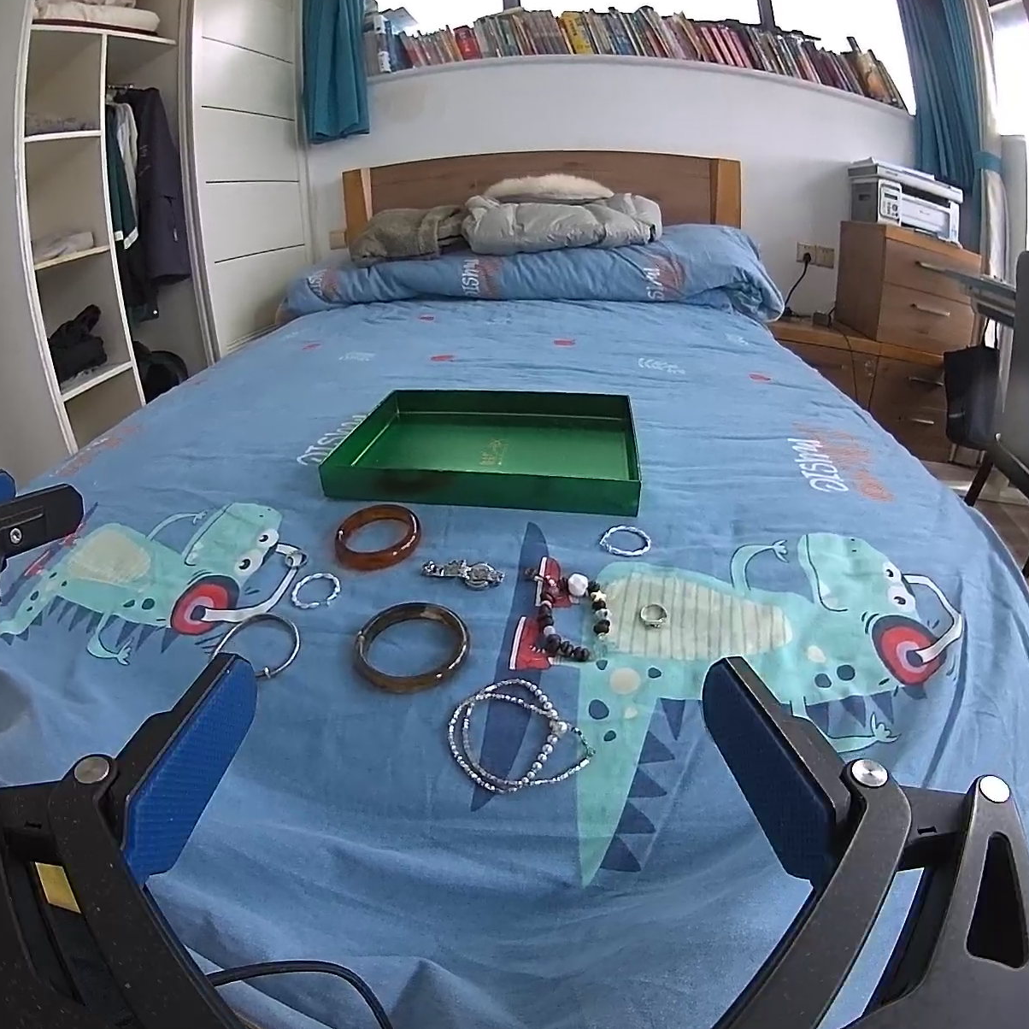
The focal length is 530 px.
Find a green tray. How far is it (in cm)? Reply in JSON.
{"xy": [512, 449], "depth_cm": 56.7}
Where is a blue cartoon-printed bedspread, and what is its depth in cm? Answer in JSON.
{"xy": [626, 893], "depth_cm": 20.2}
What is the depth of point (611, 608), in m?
0.36
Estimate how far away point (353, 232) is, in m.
1.95
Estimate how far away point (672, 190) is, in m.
1.61
